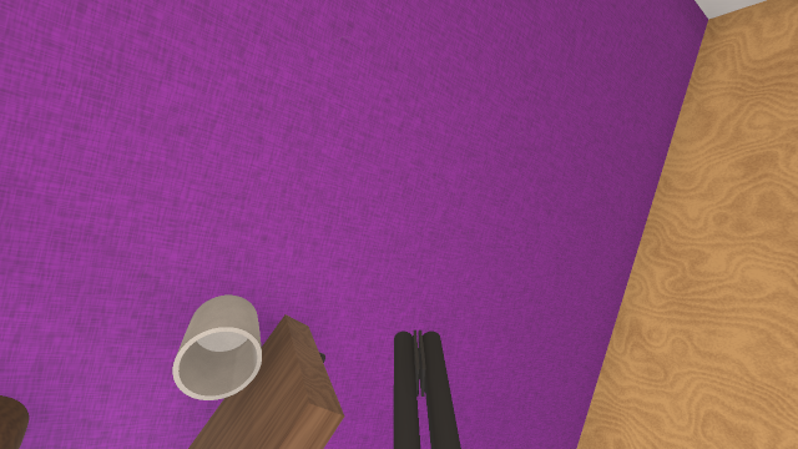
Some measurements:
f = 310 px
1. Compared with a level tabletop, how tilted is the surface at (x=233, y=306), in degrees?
About 89°
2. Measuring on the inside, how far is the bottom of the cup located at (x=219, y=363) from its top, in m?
About 0.05 meters
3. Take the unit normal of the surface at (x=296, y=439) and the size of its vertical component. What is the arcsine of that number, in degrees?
About 90°
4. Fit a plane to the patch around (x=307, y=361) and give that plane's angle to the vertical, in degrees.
About 0°
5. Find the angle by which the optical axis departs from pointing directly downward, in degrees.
About 28°
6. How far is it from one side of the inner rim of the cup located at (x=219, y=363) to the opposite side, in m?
About 0.04 meters
